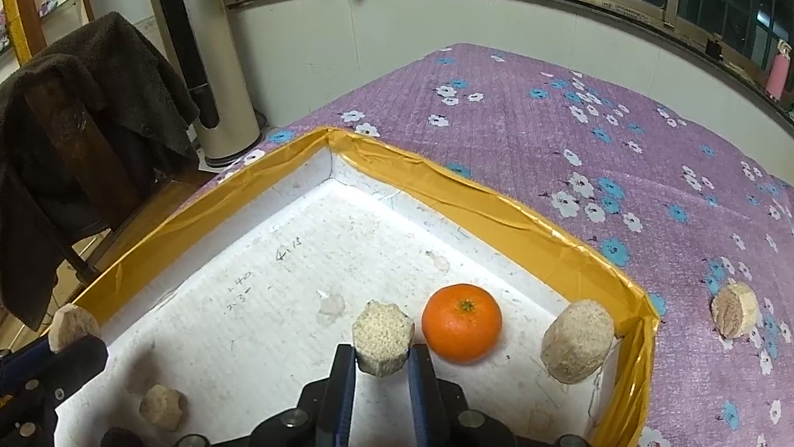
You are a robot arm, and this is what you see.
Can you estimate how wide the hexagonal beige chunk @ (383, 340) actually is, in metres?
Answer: 0.022 m
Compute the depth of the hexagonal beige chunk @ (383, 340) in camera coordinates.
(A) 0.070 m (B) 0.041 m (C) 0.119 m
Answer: (C) 0.119 m
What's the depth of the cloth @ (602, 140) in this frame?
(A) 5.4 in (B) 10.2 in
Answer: (B) 10.2 in
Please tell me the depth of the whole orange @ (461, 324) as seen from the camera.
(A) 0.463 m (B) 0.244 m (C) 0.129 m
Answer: (C) 0.129 m
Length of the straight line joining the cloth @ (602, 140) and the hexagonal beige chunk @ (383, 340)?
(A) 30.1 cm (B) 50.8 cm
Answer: (A) 30.1 cm
